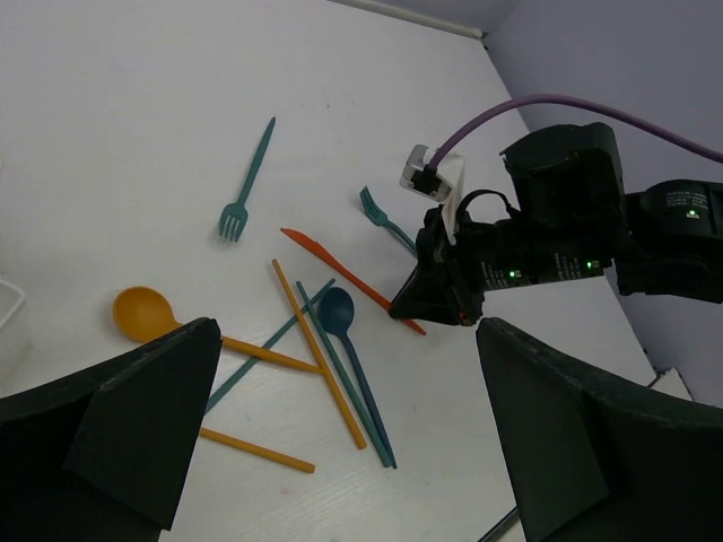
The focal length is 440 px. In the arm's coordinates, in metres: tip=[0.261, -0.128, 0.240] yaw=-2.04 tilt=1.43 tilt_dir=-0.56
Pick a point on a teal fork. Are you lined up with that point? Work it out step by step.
Teal fork: at (234, 217)
Going straight down, the gripper lands at: (194, 432)
Offset right in the picture ~ 0.000 m
Offset up in the picture ~ 0.187 m
Picture right, in the arm's axes = (cos(yaw), sin(yaw)) = (cos(-2.04), sin(-2.04)) = (-0.452, -0.892)
Picture up, in the arm's axes = (-sin(yaw), cos(yaw)) = (0.892, -0.452)
Move = offset right * picture right + offset up * picture up = 0.000 * (-0.452, -0.892) + 0.187 * (0.892, -0.452) = (0.167, -0.085) m
Goal = tip + move = (0.261, -0.128) + (0.167, -0.085) = (0.428, -0.213) m
Length of the move = sqrt(0.167**2 + (-0.085)**2) = 0.187 m
Lined up (within 0.02 m)? 0.187 >= 0.02, so no
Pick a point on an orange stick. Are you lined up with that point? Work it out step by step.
Orange stick: at (328, 375)
Going straight down, the gripper lands at: (194, 432)
Offset right in the picture ~ 0.105 m
Offset up in the picture ~ 0.058 m
Picture right, in the arm's axes = (cos(yaw), sin(yaw)) = (cos(-2.04), sin(-2.04)) = (-0.452, -0.892)
Picture up, in the arm's axes = (-sin(yaw), cos(yaw)) = (0.892, -0.452)
Move = offset right * picture right + offset up * picture up = 0.105 * (-0.452, -0.892) + 0.058 * (0.892, -0.452) = (0.004, -0.120) m
Goal = tip + move = (0.261, -0.128) + (0.004, -0.120) = (0.265, -0.248) m
Length of the move = sqrt(0.004**2 + (-0.120)**2) = 0.120 m
Lined up (within 0.02 m)? 0.120 >= 0.02, so no
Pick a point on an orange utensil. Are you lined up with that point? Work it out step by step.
Orange utensil: at (299, 237)
Going straight down, the gripper lands at: (194, 432)
Offset right in the picture ~ 0.067 m
Offset up in the picture ~ 0.190 m
Picture right, in the arm's axes = (cos(yaw), sin(yaw)) = (cos(-2.04), sin(-2.04)) = (-0.452, -0.892)
Picture up, in the arm's axes = (-sin(yaw), cos(yaw)) = (0.892, -0.452)
Move = offset right * picture right + offset up * picture up = 0.067 * (-0.452, -0.892) + 0.190 * (0.892, -0.452) = (0.139, -0.146) m
Goal = tip + move = (0.261, -0.128) + (0.139, -0.146) = (0.400, -0.274) m
Length of the move = sqrt(0.139**2 + (-0.146)**2) = 0.202 m
Lined up (within 0.02 m)? 0.202 >= 0.02, so no
